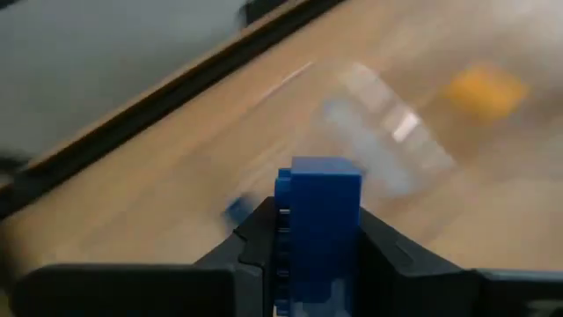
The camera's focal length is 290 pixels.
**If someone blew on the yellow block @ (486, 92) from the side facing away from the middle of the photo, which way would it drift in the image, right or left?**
left

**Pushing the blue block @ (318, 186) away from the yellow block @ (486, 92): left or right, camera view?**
left

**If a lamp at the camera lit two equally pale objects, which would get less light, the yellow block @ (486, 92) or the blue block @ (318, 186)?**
the yellow block

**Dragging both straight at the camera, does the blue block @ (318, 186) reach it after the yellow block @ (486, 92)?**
no

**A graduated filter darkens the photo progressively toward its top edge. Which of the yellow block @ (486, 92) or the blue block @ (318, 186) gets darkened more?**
the yellow block

